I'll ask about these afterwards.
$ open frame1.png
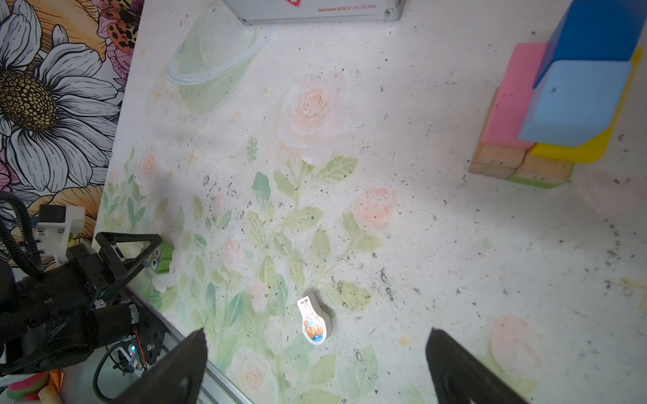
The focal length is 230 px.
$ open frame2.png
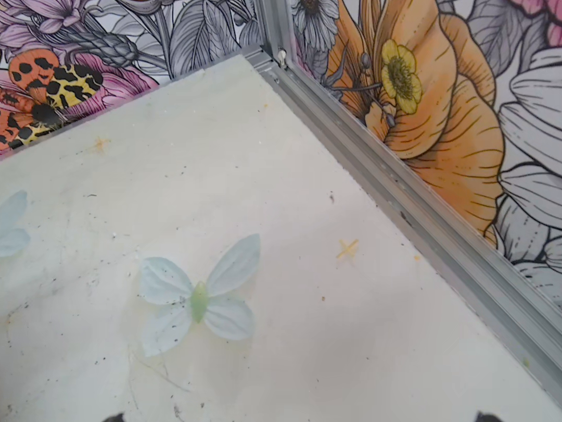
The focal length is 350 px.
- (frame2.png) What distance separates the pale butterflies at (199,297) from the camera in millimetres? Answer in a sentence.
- Judging by eye, the pale butterflies at (199,297) are 277 mm from the camera.
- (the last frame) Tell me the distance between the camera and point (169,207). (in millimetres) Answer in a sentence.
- From where the picture was taken, point (169,207) is about 339 mm away.
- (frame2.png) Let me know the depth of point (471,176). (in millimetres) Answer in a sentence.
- In camera coordinates, point (471,176) has a depth of 300 mm.
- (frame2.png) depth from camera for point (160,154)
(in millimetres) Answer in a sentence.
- Relative to the camera, point (160,154) sits at a depth of 387 mm.
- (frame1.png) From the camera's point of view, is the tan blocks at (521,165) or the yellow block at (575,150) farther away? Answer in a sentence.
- Ranking the yellow block at (575,150) and the tan blocks at (521,165) by depth, the farther comes out as the tan blocks.
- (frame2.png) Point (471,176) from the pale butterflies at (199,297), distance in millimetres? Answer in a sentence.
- A string stretched from point (471,176) to the pale butterflies at (199,297) would measure 250 mm.
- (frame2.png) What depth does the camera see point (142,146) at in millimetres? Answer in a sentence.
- Point (142,146) is at a depth of 399 mm.
